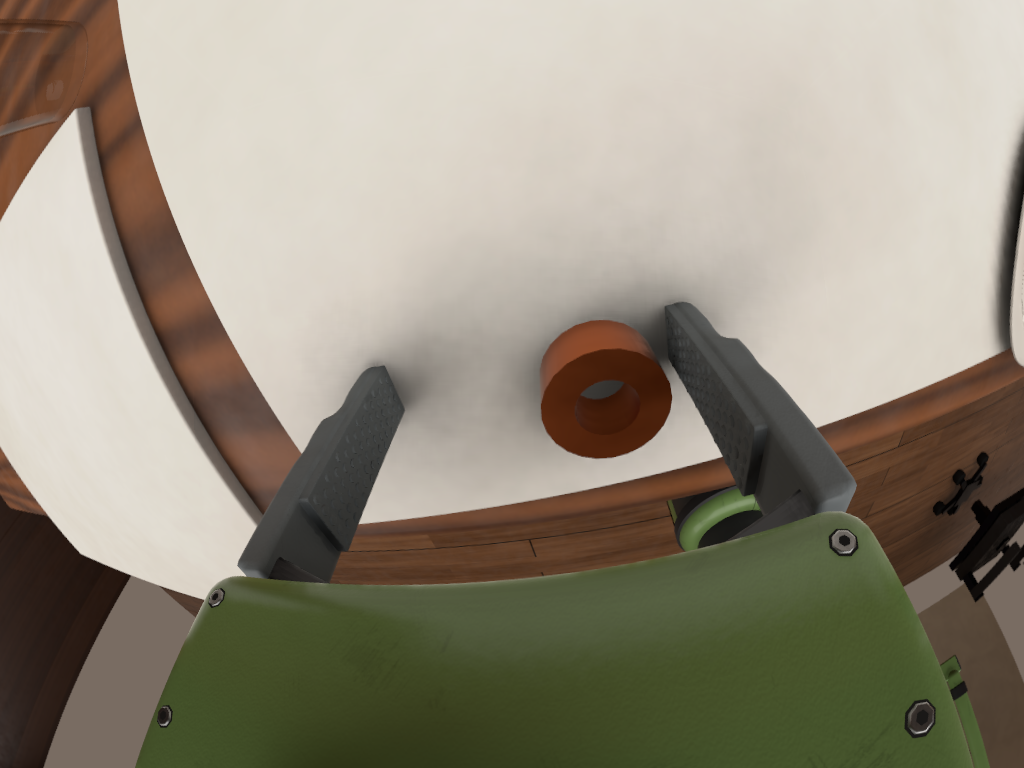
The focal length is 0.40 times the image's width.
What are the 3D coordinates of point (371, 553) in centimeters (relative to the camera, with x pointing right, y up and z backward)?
(-58.9, -71.0, -153.0)

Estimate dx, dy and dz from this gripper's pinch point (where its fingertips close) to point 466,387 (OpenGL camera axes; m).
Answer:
(-0.022, -0.010, -0.007)

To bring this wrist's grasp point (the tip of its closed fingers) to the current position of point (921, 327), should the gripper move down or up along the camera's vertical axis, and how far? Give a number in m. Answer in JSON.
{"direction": "up", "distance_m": 0.019}

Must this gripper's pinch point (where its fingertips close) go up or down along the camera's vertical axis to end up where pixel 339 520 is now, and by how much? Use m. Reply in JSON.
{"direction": "down", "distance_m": 0.046}

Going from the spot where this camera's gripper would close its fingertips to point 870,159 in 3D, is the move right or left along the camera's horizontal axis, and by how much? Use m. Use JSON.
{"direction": "right", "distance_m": 0.130}

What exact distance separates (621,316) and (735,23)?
0.11 metres

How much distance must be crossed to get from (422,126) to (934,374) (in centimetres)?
27.5

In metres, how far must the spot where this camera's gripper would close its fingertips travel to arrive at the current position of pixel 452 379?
0.03

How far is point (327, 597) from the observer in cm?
4.9

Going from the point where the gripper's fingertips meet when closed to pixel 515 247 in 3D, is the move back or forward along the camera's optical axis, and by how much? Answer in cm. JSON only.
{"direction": "back", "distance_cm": 2.2}

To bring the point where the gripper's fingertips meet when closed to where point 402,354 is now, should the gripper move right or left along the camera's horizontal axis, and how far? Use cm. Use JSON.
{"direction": "left", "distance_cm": 4.5}

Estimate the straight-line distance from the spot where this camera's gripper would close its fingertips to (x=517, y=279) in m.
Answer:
0.03

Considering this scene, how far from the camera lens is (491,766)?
1.05 inches

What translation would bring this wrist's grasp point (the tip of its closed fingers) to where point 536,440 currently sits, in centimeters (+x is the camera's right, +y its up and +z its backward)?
(0.5, -3.2, -2.0)

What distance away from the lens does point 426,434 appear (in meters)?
0.17

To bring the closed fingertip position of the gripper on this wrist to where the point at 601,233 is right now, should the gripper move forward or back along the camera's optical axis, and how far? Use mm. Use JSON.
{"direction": "back", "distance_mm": 25}

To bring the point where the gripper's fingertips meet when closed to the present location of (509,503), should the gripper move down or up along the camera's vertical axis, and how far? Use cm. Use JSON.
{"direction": "down", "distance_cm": 6.5}

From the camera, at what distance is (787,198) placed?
0.352 ft

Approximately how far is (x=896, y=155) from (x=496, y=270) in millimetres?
170

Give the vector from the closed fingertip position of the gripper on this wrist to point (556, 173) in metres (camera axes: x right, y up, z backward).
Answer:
(0.009, 0.055, 0.035)
